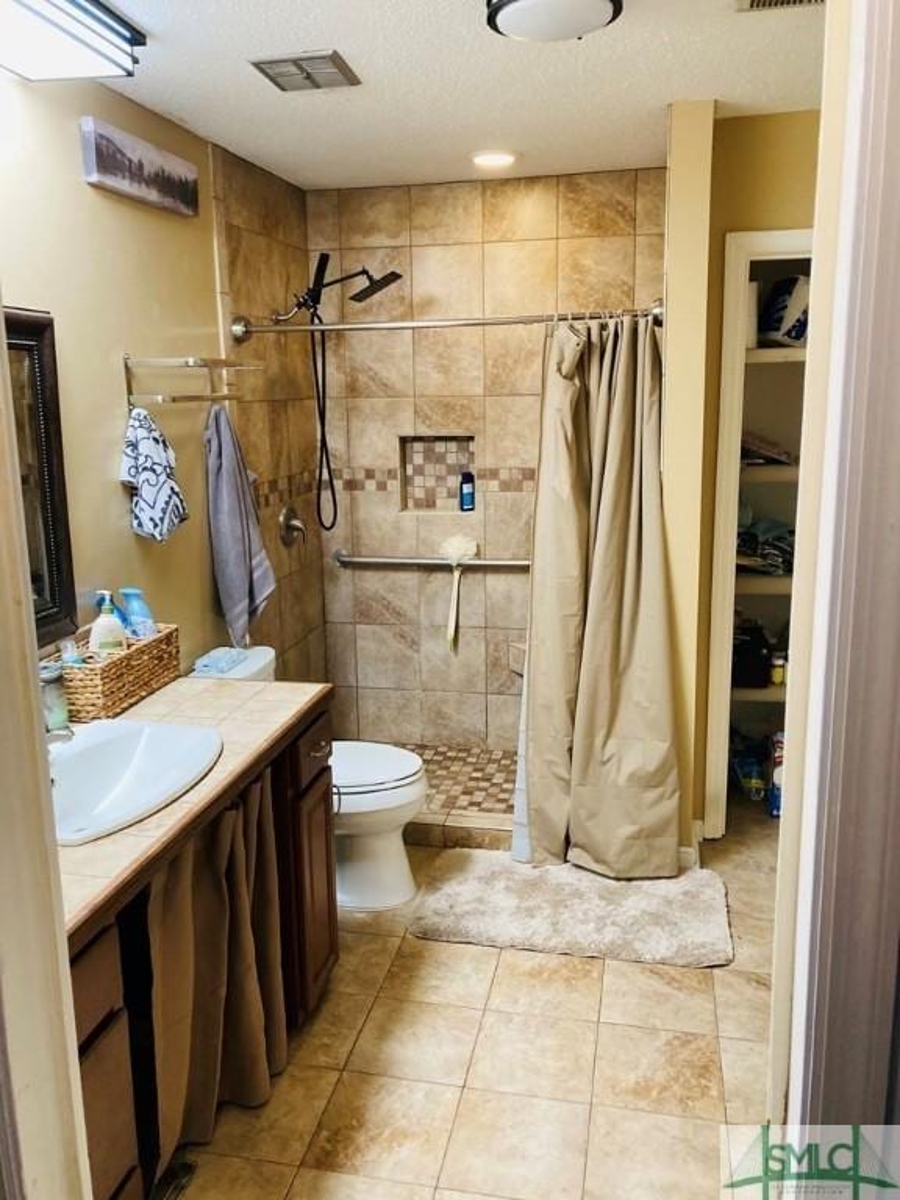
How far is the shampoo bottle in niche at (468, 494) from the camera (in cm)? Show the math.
Edge pixels: (467, 470), (467, 512)
True size ≈ 17.6 cm
Apparent size = 512 − 470 = 42 px
Focal length ≈ 1000 px
Depth = focal length × true size ÷ apparent size = 1000 × 17.6 ÷ 42 = 419.0 cm
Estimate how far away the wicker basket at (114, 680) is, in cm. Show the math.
Edge pixels: (62, 686), (181, 662)
True size ≈ 29.5 cm
Apparent size = √((181 − 62)² + (686 − 662)²) = 121 px
Depth = focal length × true size ÷ apparent size = 1000 × 29.5 ÷ 121 = 243.8 cm
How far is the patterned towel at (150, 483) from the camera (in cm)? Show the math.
Edge pixels: (134, 407), (164, 542)
True size ≈ 36.6 cm
Apparent size = √((164 − 134)² + (542 − 407)²) = 138 px
Depth = focal length × true size ÷ apparent size = 1000 × 36.6 ÷ 138 = 265.2 cm
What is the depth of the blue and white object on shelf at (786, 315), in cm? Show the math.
Edge pixels: (784, 278), (783, 347)
True size ≈ 23.2 cm
Apparent size = √((784 − 783)² + (347 − 278)²) = 69 px
Depth = focal length × true size ÷ apparent size = 1000 × 23.2 ÷ 69 = 336.2 cm
